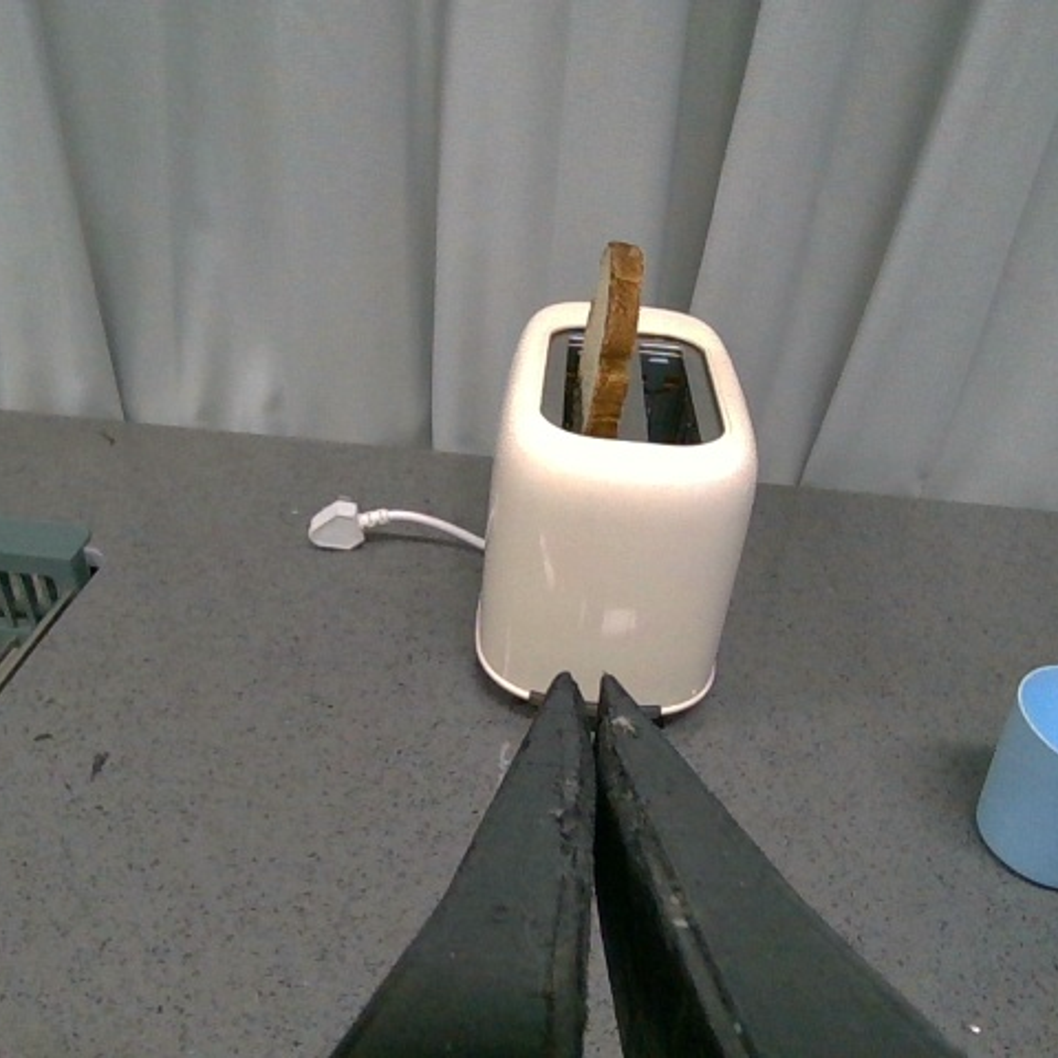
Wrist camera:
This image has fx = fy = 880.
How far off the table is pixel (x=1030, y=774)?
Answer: 2.5in.
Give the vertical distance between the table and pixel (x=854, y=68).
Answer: 12.2in.
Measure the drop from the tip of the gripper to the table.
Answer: 10.9in.
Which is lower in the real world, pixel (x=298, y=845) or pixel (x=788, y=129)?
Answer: Pixel (x=298, y=845).
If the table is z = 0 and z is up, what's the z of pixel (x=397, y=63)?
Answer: 11.6in.
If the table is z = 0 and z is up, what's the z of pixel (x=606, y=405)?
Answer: 7.1in.
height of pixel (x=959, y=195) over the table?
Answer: 9.5in.
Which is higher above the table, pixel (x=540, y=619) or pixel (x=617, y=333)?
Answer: Pixel (x=617, y=333).
